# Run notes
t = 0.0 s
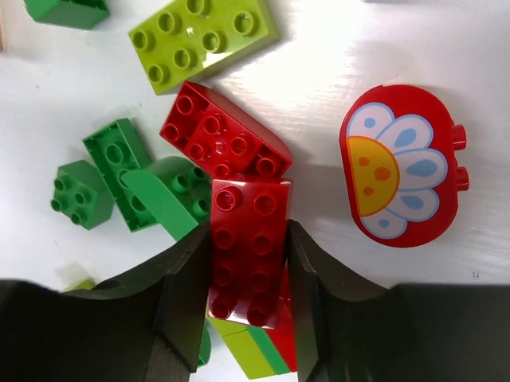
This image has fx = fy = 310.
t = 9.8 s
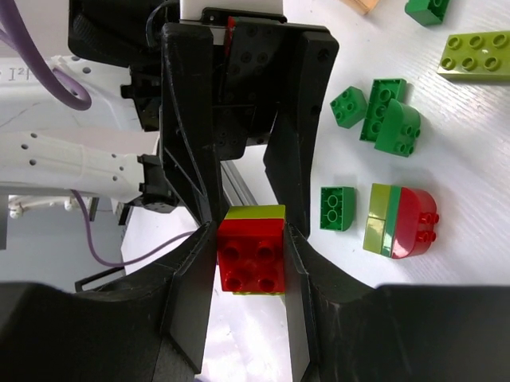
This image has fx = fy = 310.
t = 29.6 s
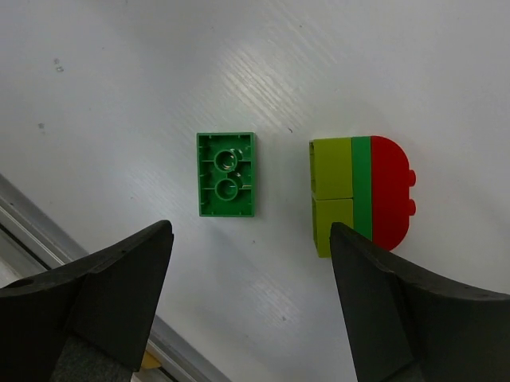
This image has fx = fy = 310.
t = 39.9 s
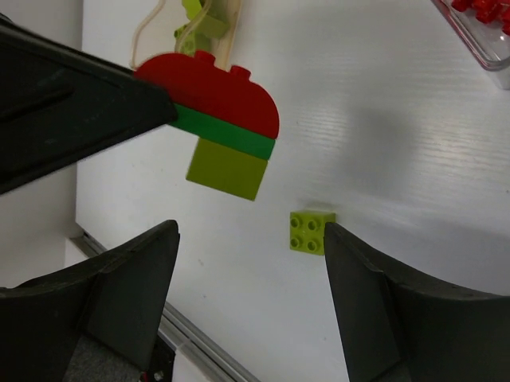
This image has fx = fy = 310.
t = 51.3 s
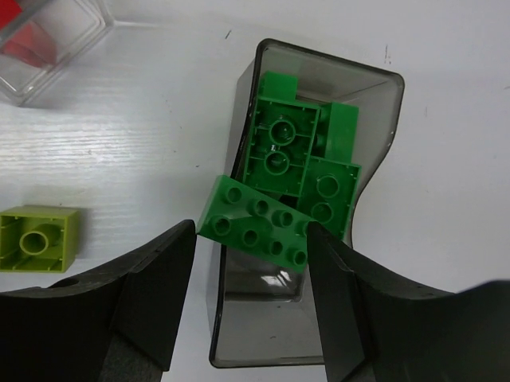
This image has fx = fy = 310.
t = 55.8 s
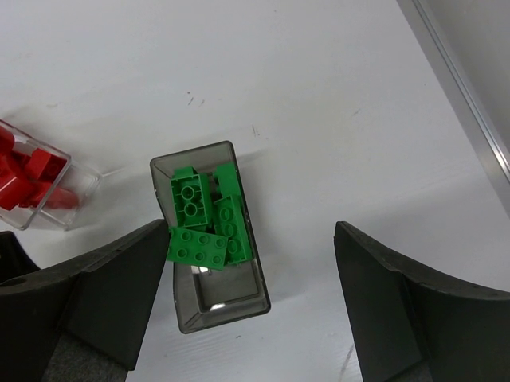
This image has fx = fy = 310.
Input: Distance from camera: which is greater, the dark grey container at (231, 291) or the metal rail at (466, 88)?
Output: the metal rail
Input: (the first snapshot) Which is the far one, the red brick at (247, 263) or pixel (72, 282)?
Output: pixel (72, 282)
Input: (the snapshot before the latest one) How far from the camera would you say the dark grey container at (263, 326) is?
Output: ~8 inches
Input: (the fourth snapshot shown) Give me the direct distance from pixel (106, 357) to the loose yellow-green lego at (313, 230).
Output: ~7 inches
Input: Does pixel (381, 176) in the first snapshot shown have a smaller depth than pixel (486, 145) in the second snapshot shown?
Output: yep
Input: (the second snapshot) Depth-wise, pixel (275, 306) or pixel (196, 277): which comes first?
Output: pixel (196, 277)
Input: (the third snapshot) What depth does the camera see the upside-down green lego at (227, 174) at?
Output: ~7 inches
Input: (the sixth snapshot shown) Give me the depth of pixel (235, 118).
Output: ~15 inches
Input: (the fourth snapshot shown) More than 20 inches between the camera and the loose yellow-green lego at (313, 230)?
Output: nope
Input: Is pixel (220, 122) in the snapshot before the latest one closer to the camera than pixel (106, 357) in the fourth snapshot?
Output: nope
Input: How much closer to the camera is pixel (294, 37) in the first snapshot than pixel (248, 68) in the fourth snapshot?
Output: 6 inches
